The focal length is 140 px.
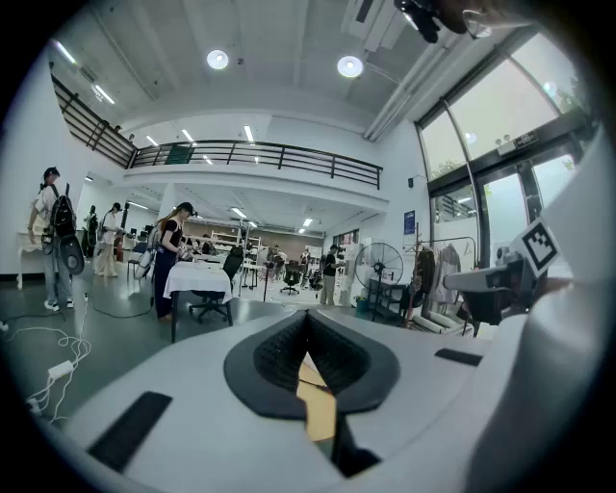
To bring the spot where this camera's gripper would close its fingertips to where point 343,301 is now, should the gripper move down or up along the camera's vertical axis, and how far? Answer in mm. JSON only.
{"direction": "down", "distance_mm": 1561}

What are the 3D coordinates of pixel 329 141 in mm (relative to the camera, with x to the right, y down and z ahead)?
(648, -2741, 3441)

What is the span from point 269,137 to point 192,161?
2140 mm

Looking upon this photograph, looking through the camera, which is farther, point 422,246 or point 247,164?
point 247,164

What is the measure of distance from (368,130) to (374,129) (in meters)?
0.20

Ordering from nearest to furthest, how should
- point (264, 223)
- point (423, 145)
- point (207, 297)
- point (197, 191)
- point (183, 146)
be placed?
point (207, 297) → point (423, 145) → point (183, 146) → point (197, 191) → point (264, 223)

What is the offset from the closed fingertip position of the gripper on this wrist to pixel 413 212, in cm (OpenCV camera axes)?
(209.0, -63.2, 230.9)

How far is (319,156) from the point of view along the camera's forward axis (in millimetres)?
3314

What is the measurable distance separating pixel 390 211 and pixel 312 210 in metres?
2.41

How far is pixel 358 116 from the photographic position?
10.751 ft

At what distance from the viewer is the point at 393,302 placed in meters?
2.34

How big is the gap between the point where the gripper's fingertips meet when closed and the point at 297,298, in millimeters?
4248

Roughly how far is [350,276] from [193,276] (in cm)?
331.7

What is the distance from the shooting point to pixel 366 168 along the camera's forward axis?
11.410ft

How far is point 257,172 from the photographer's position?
279.6cm

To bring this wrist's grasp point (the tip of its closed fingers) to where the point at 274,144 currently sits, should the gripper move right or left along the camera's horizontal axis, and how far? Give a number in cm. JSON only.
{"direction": "left", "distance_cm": 75.8}

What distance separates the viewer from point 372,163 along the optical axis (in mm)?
3548

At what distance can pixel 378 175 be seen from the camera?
3505mm

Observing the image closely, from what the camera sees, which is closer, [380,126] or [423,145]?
[423,145]

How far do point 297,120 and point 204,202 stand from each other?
13.127 ft

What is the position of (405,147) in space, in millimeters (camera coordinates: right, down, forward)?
(2320, -2191, 2618)

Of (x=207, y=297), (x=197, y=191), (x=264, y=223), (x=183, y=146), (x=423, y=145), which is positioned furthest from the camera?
(x=264, y=223)

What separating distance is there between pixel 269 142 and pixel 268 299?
3.98 meters

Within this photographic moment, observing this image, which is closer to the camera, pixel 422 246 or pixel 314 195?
pixel 422 246

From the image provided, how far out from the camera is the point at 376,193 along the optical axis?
3.17 metres

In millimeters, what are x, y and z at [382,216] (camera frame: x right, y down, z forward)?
(1954, -658, 3406)

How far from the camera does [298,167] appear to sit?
10.488 feet
